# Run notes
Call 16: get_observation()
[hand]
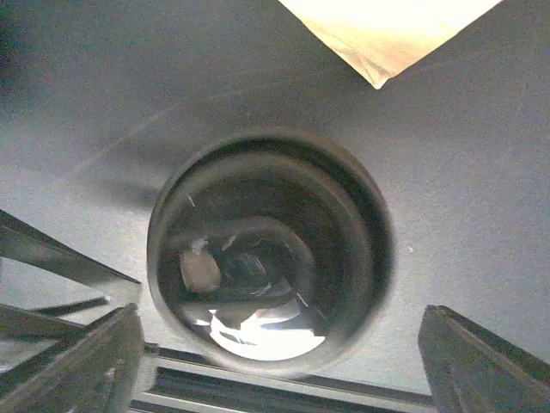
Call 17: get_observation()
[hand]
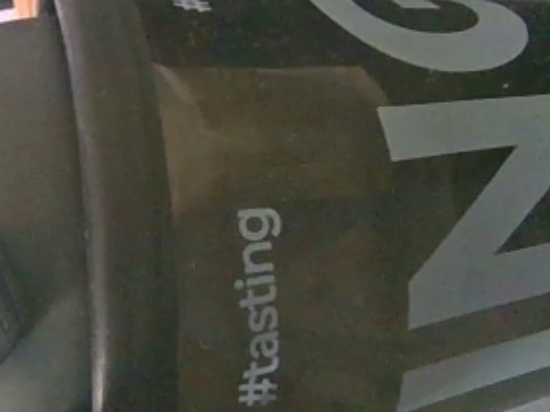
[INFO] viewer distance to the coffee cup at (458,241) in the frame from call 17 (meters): 0.10
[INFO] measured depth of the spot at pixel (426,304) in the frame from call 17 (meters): 0.10
